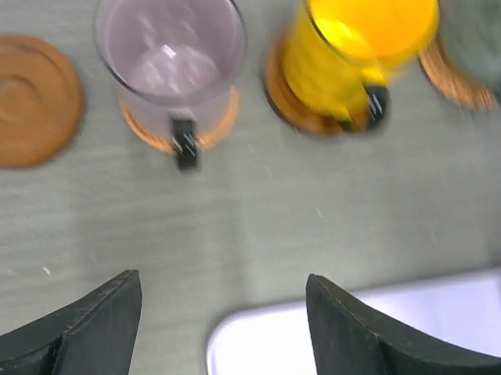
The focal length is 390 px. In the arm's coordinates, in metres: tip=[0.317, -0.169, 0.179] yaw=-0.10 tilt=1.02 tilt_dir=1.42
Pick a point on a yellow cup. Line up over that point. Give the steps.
Yellow cup: pixel (327, 63)
Spot straight below the gripper: (206, 285)
Gap right in the image: about 0.074 m
Gap up in the image: about 0.146 m
Image right, in the arm's axes = (cos(yaw), sin(yaw)) = (cos(-0.10), sin(-0.10)) = (0.995, -0.100)
Image up, in the arm's axes = (-sin(yaw), cos(yaw)) = (0.100, 0.995)
Move = gap right * image right + gap up * image up = 0.074 * (0.995, -0.100) + 0.146 * (0.100, 0.995) = (0.088, 0.138) m
Goal = tip + move = (0.317, -0.169) + (0.088, 0.138) = (0.405, -0.031) m
Length of the move = sqrt(0.088^2 + 0.138^2) = 0.164 m
Already lined up (within 0.02 m)? 0.164 >= 0.02, so no
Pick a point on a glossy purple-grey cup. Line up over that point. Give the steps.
Glossy purple-grey cup: pixel (174, 52)
Spot straight below the gripper: (206, 285)
Gap right in the image: about -0.031 m
Gap up in the image: about 0.185 m
Image right, in the arm's axes = (cos(yaw), sin(yaw)) = (cos(-0.10), sin(-0.10)) = (0.995, -0.100)
Image up, in the arm's axes = (-sin(yaw), cos(yaw)) = (0.100, 0.995)
Move = gap right * image right + gap up * image up = -0.031 * (0.995, -0.100) + 0.185 * (0.100, 0.995) = (-0.012, 0.187) m
Goal = tip + move = (0.317, -0.169) + (-0.012, 0.187) = (0.305, 0.018) m
Length of the move = sqrt((-0.012)^2 + 0.187^2) = 0.187 m
Already lined up (within 0.02 m)? 0.187 >= 0.02, so no
